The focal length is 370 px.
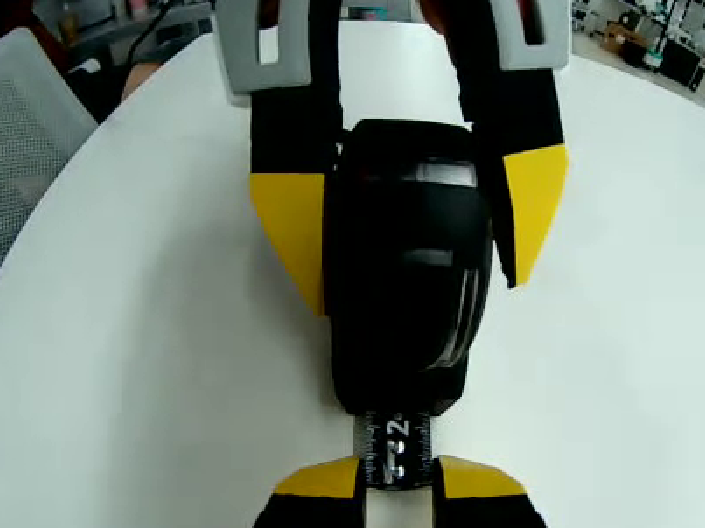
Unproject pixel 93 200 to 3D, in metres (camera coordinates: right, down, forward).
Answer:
(-0.191, -0.048, 0.221)

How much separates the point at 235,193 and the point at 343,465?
0.169m

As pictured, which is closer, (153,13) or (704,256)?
(704,256)

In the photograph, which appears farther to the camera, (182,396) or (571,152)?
(571,152)

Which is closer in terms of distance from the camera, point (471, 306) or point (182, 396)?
point (471, 306)

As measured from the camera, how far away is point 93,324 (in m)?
0.159

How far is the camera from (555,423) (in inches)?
4.96

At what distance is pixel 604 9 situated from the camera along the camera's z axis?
9.990ft

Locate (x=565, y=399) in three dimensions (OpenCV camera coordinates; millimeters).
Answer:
(90, 58, 132)

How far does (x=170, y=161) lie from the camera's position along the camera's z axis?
240 millimetres

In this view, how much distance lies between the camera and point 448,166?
0.301 feet

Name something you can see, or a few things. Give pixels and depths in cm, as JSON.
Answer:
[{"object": "blade", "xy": [394, 443], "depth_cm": 11.4}, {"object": "case", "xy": [406, 263], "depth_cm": 8.7}]

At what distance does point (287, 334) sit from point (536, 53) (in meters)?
0.139

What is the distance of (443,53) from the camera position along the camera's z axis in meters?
0.370

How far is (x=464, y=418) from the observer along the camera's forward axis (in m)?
0.131

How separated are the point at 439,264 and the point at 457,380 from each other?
0.154 feet

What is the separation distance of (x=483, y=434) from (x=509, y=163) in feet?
0.331

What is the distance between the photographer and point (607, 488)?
10.5cm
